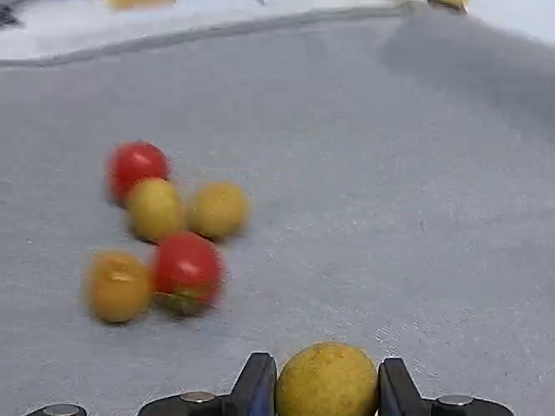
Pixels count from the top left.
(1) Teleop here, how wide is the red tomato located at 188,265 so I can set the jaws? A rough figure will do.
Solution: 3 cm
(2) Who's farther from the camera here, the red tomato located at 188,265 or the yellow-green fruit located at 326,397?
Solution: The red tomato
